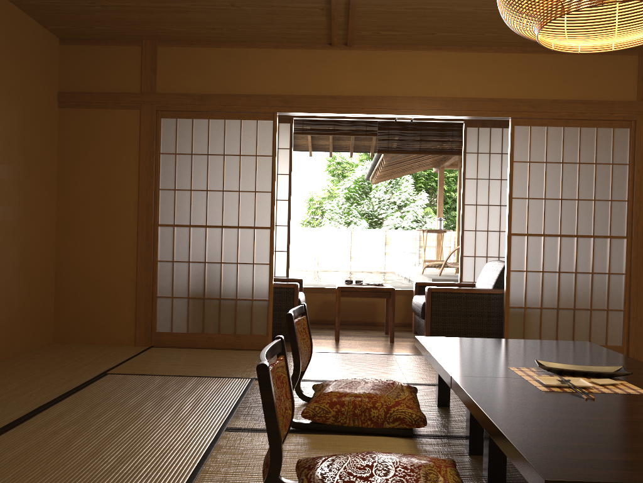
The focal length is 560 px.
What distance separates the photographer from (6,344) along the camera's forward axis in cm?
394

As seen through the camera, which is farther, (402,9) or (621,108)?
(621,108)

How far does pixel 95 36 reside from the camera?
4.48m

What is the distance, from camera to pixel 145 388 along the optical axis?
3270 mm

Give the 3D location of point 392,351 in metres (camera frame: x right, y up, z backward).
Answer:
(0.59, -0.82, -4.66)

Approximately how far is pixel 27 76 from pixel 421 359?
365 centimetres

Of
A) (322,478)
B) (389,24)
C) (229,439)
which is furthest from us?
(389,24)

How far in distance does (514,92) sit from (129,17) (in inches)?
119

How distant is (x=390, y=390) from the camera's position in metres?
2.75

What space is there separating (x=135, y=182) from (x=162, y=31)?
3.96ft

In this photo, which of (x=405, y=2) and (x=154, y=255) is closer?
(x=405, y=2)

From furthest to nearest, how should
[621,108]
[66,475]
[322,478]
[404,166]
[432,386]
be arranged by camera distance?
[404,166]
[621,108]
[432,386]
[66,475]
[322,478]

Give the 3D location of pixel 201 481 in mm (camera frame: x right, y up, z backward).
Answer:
(-437, -830, -2022)

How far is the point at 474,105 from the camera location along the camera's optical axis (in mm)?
4476

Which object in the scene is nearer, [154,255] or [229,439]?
[229,439]

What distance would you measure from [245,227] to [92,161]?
136 cm

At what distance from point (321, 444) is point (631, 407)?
1.23m

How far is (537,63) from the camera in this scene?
448cm

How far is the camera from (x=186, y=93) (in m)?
4.55

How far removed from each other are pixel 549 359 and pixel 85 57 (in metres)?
4.15

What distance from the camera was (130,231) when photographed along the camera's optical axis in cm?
457

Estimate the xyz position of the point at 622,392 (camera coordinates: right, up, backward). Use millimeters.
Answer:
(1104, -511, -2042)

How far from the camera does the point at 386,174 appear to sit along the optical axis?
1011 centimetres
